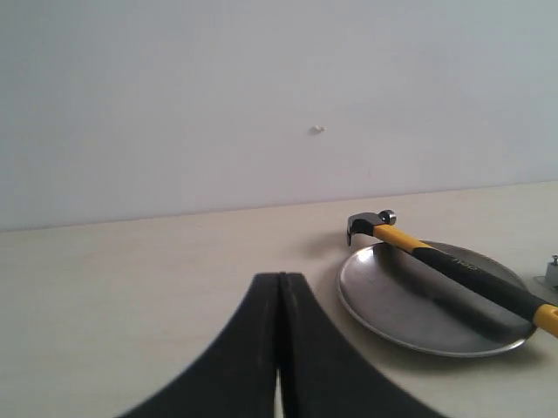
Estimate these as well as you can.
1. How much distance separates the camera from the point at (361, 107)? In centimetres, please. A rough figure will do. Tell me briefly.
From the lens, the point at (361, 107) is about 65 centimetres away.
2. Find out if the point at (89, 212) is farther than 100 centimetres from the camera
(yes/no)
No.
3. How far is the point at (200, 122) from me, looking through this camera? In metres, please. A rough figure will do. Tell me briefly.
Measured from the camera, the point at (200, 122) is 0.63 metres away.
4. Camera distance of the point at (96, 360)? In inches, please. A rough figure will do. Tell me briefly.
Measured from the camera, the point at (96, 360) is 16 inches away.
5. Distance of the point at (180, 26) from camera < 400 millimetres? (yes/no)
No.
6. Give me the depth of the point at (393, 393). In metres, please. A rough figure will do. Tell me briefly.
Along the camera's viewing axis, the point at (393, 393) is 0.07 metres out.
